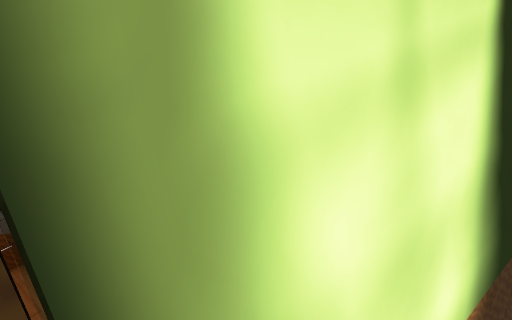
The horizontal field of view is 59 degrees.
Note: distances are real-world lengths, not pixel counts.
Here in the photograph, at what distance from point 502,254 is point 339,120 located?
1.262 m

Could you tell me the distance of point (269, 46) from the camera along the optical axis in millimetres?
622

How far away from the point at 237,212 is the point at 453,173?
2.504 ft

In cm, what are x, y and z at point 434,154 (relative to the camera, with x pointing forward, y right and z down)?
(107.3, 42.5, -1.3)

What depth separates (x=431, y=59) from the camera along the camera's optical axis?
96.2 cm

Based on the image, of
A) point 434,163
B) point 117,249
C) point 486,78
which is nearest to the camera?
point 117,249

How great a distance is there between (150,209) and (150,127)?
10.0 centimetres

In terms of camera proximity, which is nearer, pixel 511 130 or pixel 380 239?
pixel 380 239

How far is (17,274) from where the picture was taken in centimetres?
359.2

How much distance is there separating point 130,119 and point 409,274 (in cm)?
87.3

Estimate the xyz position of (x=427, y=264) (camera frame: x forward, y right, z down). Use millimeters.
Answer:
(1187, 451, 275)

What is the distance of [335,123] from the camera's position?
0.768 metres

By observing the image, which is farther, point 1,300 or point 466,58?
point 466,58

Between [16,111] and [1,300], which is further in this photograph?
[1,300]

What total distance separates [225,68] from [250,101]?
64 mm

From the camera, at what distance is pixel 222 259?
0.645 metres

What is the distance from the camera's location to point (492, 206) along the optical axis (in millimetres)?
1472

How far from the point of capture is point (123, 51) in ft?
1.560

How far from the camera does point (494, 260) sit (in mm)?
1620

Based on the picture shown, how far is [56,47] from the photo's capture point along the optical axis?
0.428 m

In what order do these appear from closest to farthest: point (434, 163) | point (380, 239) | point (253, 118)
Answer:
point (253, 118) < point (380, 239) < point (434, 163)

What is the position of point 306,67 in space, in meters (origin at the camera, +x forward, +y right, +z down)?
(0.685, 0.077, -0.141)

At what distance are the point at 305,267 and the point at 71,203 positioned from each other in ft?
1.483
